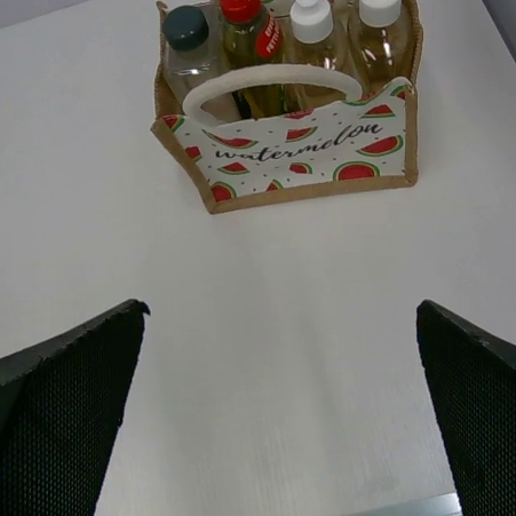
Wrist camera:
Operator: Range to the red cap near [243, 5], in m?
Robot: 0.325 m
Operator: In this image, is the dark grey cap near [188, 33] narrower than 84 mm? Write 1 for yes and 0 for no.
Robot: 1
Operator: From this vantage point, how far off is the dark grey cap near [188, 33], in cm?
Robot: 34.3 cm
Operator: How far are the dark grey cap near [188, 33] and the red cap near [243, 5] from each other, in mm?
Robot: 49 mm
